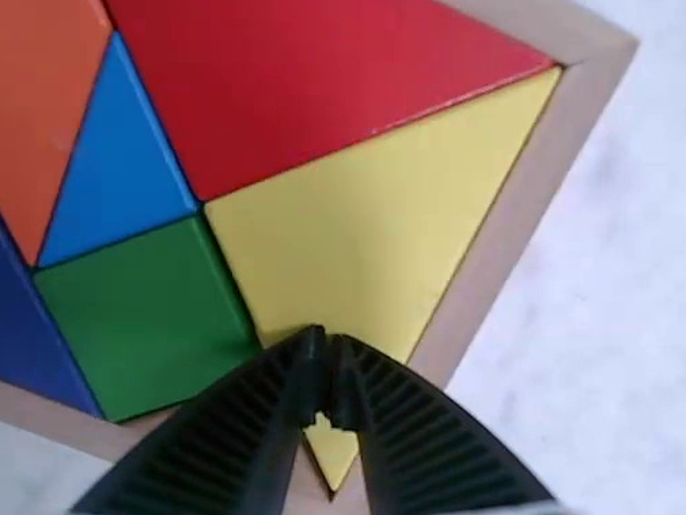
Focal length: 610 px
Along the camera's viewing axis, the spot at (x=273, y=377) is 11 cm out.
In camera coordinates, the spot at (x=338, y=370) has a depth of 11 cm.
Of the pair the spot at (x=580, y=468) and the spot at (x=110, y=489), the one farther out is the spot at (x=580, y=468).
The spot at (x=572, y=31) is at a depth of 10 cm.
As the crow flies, the spot at (x=610, y=271) to the spot at (x=572, y=31) is 5 cm.
The camera sees the spot at (x=318, y=203) at a depth of 12 cm.
